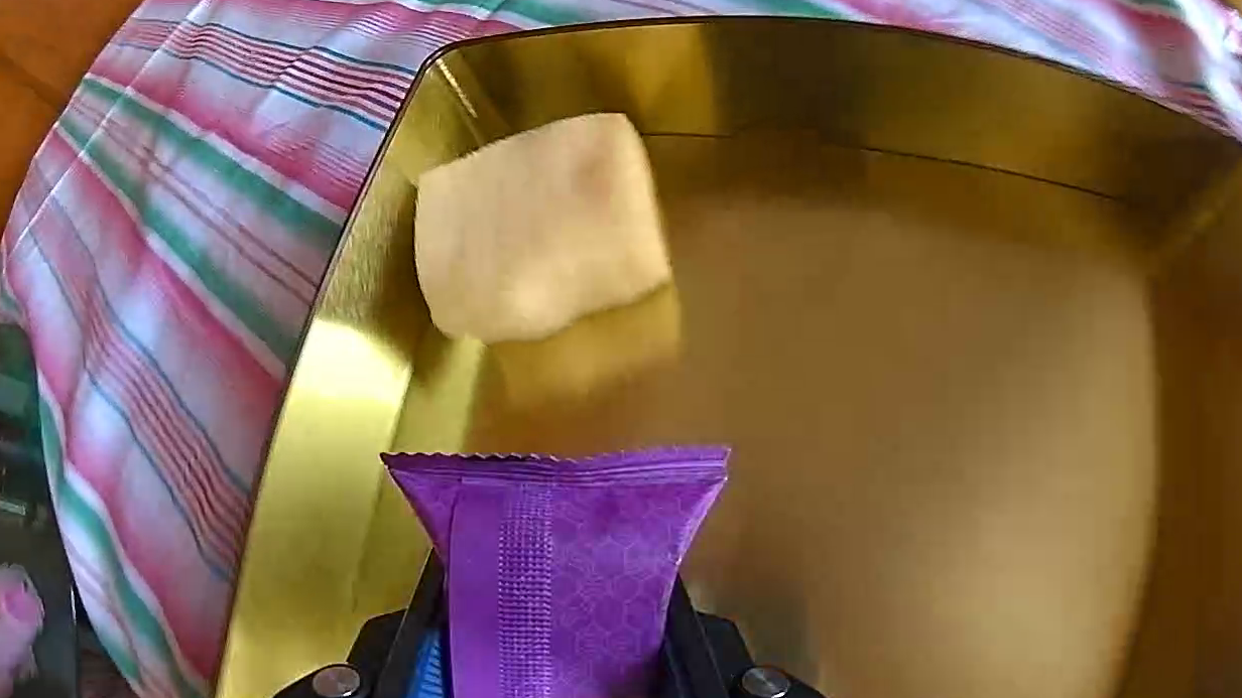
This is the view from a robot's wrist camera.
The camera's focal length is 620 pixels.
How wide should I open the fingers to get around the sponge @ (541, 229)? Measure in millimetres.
69 millimetres.
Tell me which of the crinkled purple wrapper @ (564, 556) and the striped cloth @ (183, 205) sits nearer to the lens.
The crinkled purple wrapper.
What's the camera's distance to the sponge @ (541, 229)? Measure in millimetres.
161 millimetres.
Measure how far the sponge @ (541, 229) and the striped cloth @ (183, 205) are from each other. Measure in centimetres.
22.8 centimetres.
